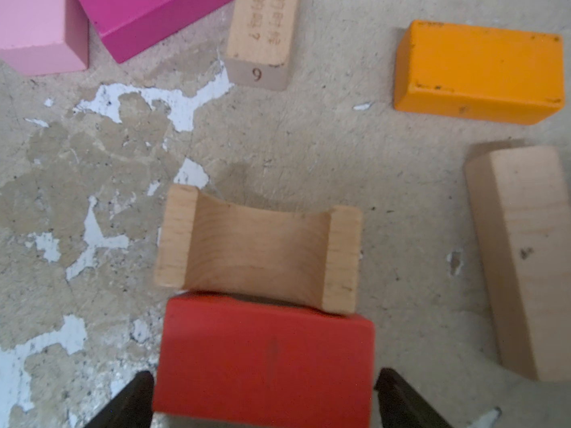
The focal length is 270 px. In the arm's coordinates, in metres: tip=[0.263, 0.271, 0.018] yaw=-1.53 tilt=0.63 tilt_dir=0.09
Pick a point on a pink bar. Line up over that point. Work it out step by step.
Pink bar: at (40, 21)
Spot straight below the gripper: (261, 387)
Offset right in the image ~ -0.085 m
Offset up in the image ~ 0.129 m
Image right, in the arm's axes = (cos(yaw), sin(yaw)) = (cos(-1.53), sin(-1.53)) = (0.041, -0.999)
Image up, in the arm's axes = (-sin(yaw), cos(yaw)) = (0.999, 0.041)
Move = offset right * image right + offset up * image up = -0.085 * (0.041, -0.999) + 0.129 * (0.999, 0.041) = (0.125, 0.090) m
Goal = tip + move = (0.263, 0.271) + (0.125, 0.090) = (0.388, 0.361) m
Distance to move = sqrt(0.125**2 + 0.090**2) = 0.154 m
Lined up already (within 0.02 m)? 0.154 >= 0.02, so no
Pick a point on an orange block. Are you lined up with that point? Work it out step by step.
Orange block: at (469, 72)
Spot straight below the gripper: (261, 387)
Offset right in the image ~ 0.080 m
Offset up in the image ~ 0.108 m
Image right, in the arm's axes = (cos(yaw), sin(yaw)) = (cos(-1.53), sin(-1.53)) = (0.041, -0.999)
Image up, in the arm's axes = (-sin(yaw), cos(yaw)) = (0.999, 0.041)
Move = offset right * image right + offset up * image up = 0.080 * (0.041, -0.999) + 0.108 * (0.999, 0.041) = (0.111, -0.075) m
Goal = tip + move = (0.263, 0.271) + (0.111, -0.075) = (0.374, 0.196) m
Distance to move = sqrt(0.111**2 + (-0.075)**2) = 0.134 m
Lined up (within 0.02 m)? 0.134 >= 0.02, so no
